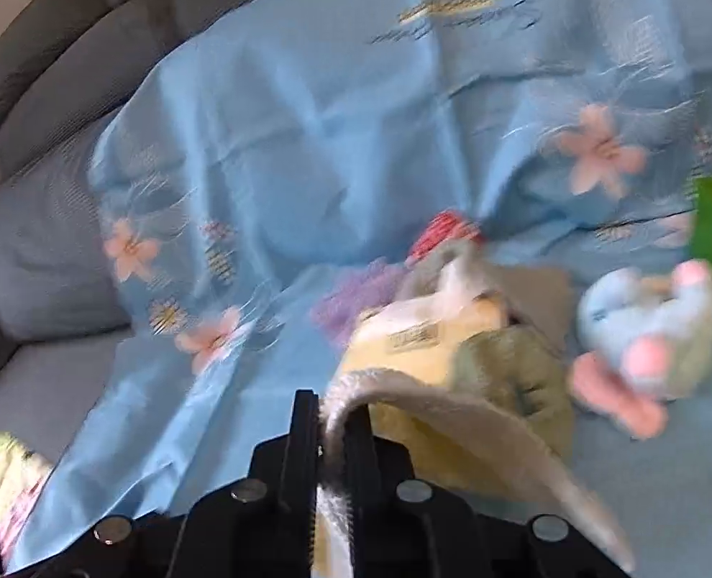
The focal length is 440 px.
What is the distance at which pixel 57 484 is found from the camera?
1.240 ft

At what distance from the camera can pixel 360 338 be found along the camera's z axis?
337 millimetres

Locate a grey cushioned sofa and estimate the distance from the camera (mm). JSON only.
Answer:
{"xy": [159, 3], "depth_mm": 567}

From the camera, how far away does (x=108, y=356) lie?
1.943 ft

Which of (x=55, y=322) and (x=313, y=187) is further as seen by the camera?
(x=55, y=322)

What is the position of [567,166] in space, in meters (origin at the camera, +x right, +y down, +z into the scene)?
(0.195, -0.113, 0.364)

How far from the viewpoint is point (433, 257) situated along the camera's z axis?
36.2 centimetres

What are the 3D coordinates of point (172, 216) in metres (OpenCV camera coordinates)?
(-0.241, -0.097, 0.545)

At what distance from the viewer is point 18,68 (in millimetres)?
661

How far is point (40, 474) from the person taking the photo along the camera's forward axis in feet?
1.328

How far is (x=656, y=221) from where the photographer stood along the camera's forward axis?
1.225ft

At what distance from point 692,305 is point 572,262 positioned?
16.7 centimetres

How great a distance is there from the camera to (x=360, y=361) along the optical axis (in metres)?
0.317

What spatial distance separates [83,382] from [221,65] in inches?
19.17

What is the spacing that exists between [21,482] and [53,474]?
81mm

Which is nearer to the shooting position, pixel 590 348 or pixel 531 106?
pixel 590 348

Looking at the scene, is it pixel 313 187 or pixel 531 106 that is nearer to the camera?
pixel 531 106

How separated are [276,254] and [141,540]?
48.2cm
